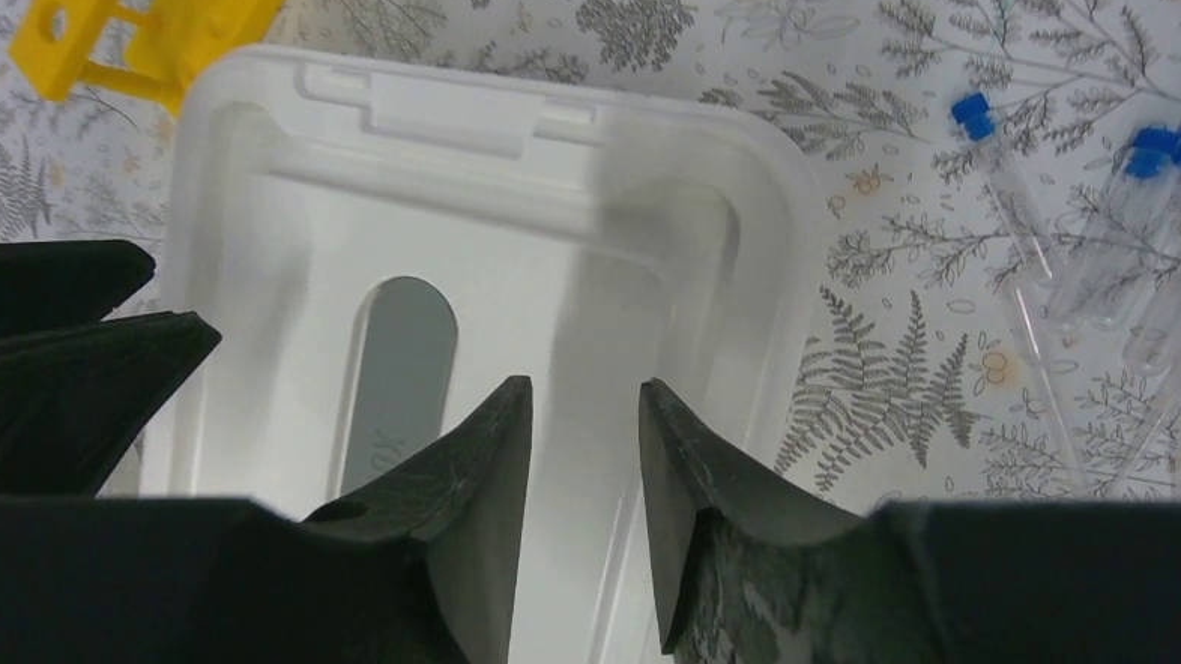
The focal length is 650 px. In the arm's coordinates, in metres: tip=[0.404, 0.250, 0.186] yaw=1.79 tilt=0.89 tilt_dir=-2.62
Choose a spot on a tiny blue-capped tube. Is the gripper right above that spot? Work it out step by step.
Tiny blue-capped tube: at (972, 113)
Going straight down, the gripper lands at: (614, 379)
Offset right in the picture: about 0.107 m
Offset up in the picture: about 0.094 m
Picture right, in the arm's axes = (cos(yaw), sin(yaw)) = (cos(1.79), sin(1.79)) = (-0.217, 0.976)
Picture up, in the arm's axes = (-sin(yaw), cos(yaw)) = (-0.976, -0.217)
Move = offset right * picture right + offset up * picture up = 0.107 * (-0.217, 0.976) + 0.094 * (-0.976, -0.217) = (-0.115, 0.084) m
New position = tip + move = (0.404, 0.250) + (-0.115, 0.084) = (0.289, 0.334) m
Distance to move = sqrt((-0.115)^2 + 0.084^2) = 0.142 m
Lined up (within 0.02 m)? 0.142 >= 0.02, so no
